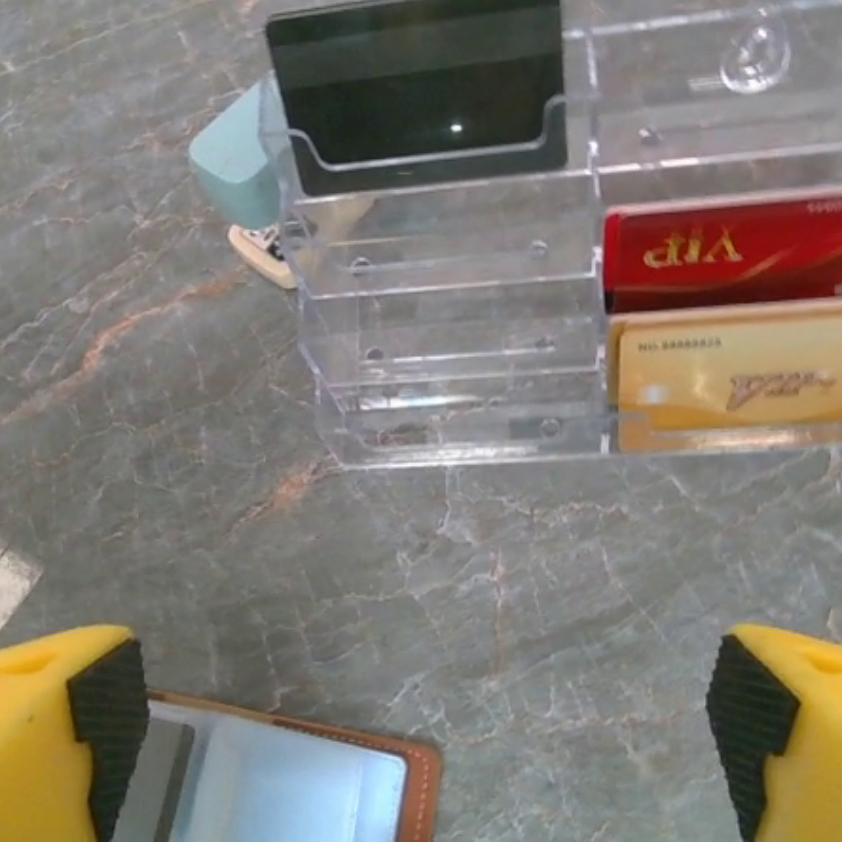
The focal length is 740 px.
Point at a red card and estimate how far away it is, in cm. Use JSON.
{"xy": [759, 245], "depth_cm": 22.4}
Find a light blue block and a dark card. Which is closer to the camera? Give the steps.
Light blue block: at (232, 156), depth ≈ 26.4 cm
Dark card: at (418, 86), depth ≈ 21.7 cm
Comparison: 21.7 < 26.4
Closer to the camera: dark card
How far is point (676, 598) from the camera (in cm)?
24.9
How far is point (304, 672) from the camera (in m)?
0.262
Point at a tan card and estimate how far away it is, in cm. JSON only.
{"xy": [759, 365], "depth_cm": 23.3}
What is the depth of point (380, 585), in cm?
26.7
